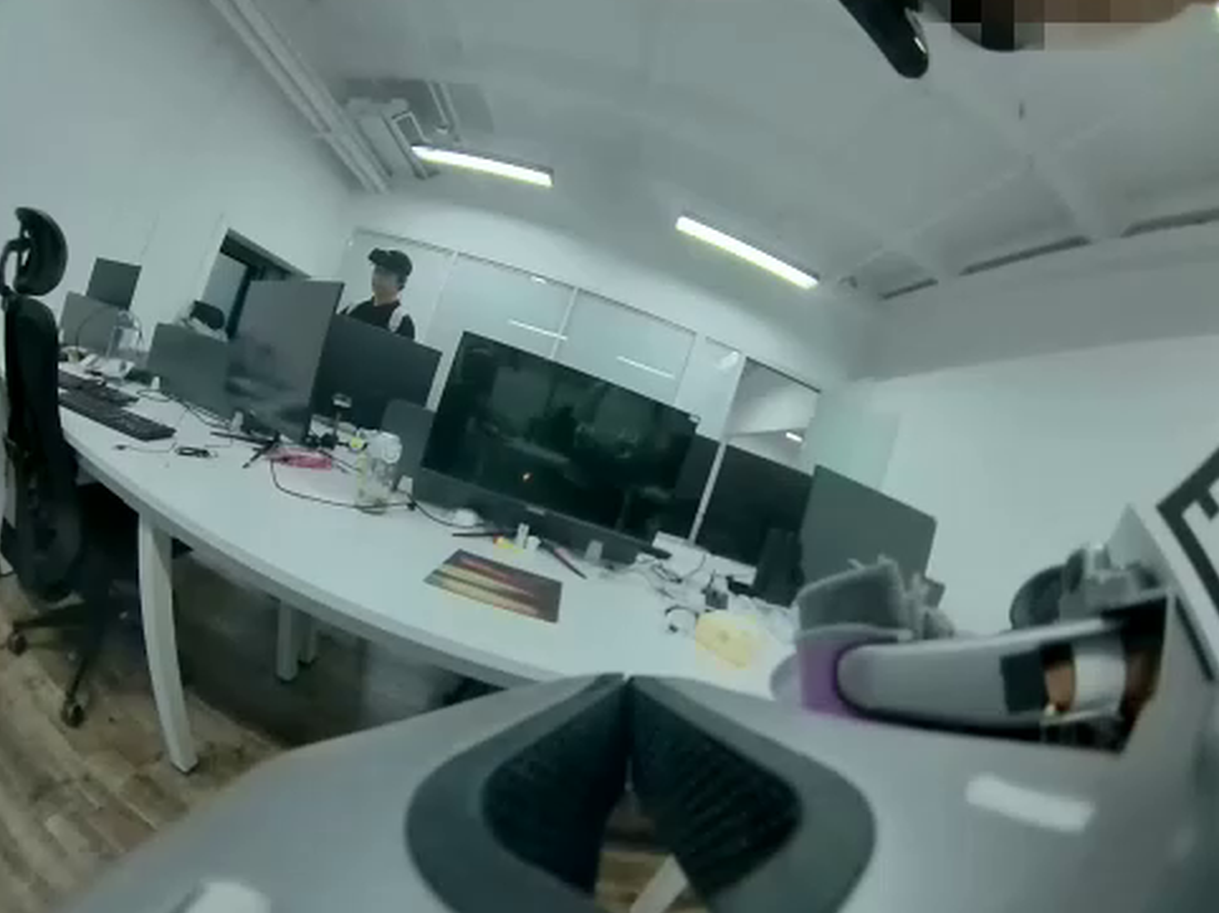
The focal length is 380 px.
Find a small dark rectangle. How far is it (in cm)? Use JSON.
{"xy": [496, 585], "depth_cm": 68.1}
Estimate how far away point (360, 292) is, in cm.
312.4
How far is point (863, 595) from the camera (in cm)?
14.0
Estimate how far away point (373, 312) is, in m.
1.65
